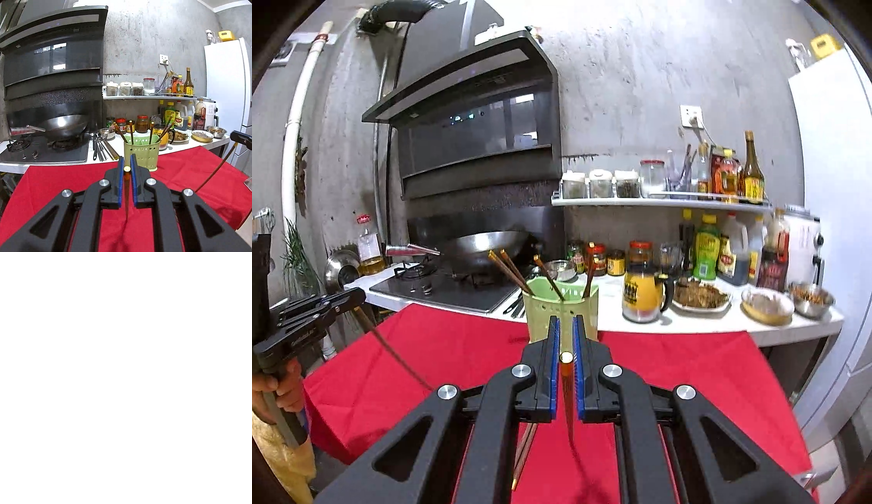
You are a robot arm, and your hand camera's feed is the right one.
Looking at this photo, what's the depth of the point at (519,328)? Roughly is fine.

0.56 m

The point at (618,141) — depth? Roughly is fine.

0.78 m

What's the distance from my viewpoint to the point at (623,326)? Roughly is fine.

0.55 m

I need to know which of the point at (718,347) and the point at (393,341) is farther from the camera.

the point at (393,341)

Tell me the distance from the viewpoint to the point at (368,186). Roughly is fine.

1.04 m

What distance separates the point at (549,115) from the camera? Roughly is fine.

0.75 m

